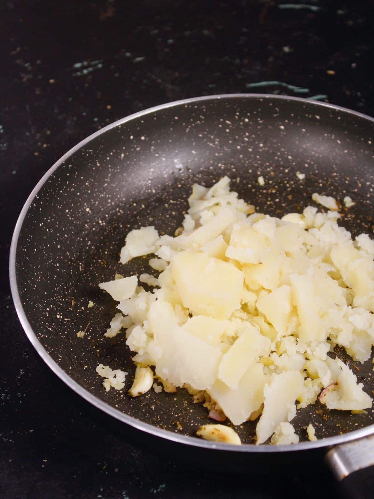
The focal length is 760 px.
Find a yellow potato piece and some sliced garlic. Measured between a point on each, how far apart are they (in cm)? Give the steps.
Yellow potato piece: at (207, 284), depth ≈ 39.8 cm
Sliced garlic: at (219, 434), depth ≈ 37.4 cm
Difference in the image plane ≈ 7.3 cm
Depth difference = 39.8 - 37.4 = 2.4 cm
Total distance = √(difference in the image plane² + depth difference²) = √(7.3² + 2.4²) = 7.7 cm
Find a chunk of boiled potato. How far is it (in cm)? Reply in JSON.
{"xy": [182, 351], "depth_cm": 38.3}
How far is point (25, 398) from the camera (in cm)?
42.0
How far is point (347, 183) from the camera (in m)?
0.51
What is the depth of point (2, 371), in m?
0.43
